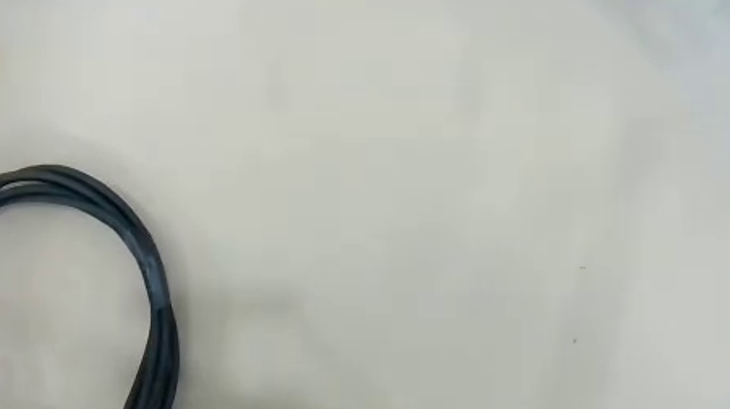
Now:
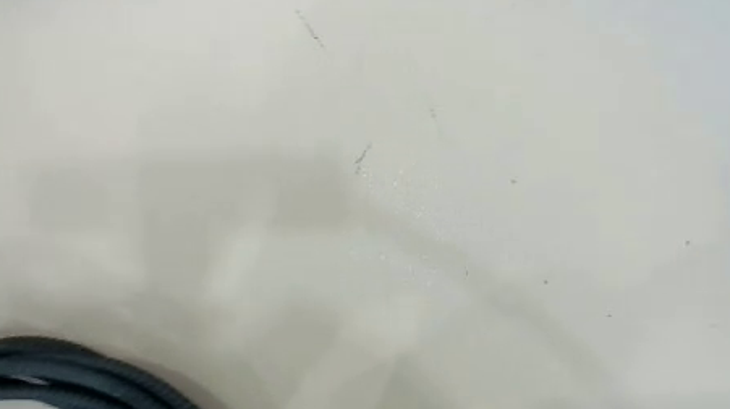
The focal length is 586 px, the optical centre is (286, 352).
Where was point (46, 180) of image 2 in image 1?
[63, 77]
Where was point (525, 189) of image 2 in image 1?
[295, 46]
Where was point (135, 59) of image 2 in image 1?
[104, 18]
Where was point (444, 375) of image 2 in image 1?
[264, 141]
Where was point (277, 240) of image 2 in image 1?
[172, 87]
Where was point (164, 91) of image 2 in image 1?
[118, 30]
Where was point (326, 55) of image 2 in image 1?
[190, 4]
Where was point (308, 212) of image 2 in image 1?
[186, 72]
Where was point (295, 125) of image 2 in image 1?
[178, 36]
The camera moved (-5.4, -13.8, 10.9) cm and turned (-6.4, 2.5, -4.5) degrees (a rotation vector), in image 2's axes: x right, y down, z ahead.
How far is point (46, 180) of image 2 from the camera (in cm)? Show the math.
Same point in image 1: (63, 77)
Lens distortion: too large to triangulate
Depth ≈ 13.6 cm
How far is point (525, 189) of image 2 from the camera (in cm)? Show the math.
Same point in image 1: (295, 46)
Lens distortion: too large to triangulate
Depth ≈ 13.6 cm
